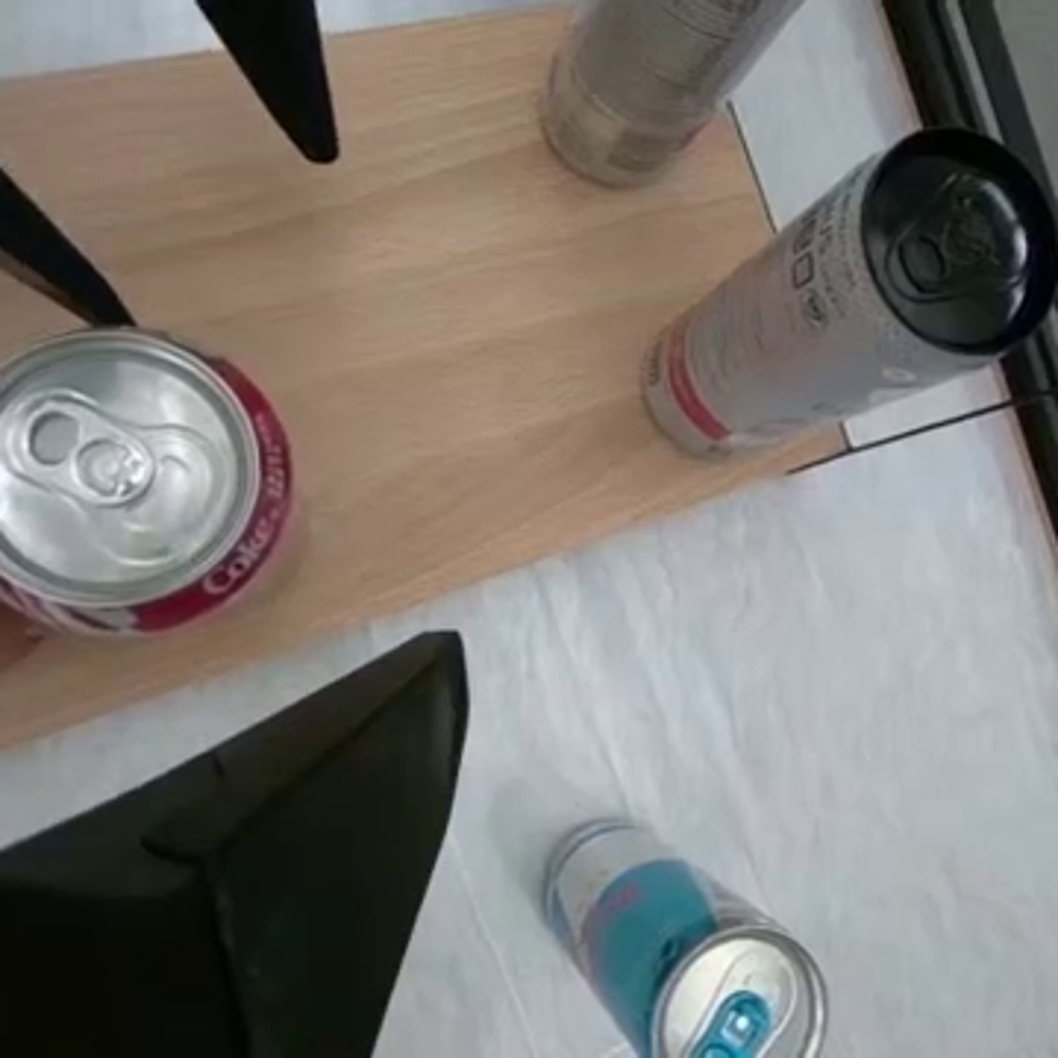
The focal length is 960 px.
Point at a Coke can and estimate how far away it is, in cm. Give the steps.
Position in the image: (116, 454)
Endpoints: (119, 330), (119, 633)
Size in pixels = 633 − 330 = 303 px
Actual size ≈ 6.0 cm
Depth = focal length × actual size / size in pixels = 960 × 6.0 / 303 = 19.0 cm
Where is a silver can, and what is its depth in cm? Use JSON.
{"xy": [894, 292], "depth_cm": 21.2}
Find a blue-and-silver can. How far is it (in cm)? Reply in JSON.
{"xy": [703, 974], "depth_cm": 25.1}
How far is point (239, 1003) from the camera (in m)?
0.062
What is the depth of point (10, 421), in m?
0.180
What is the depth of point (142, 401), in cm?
18.9
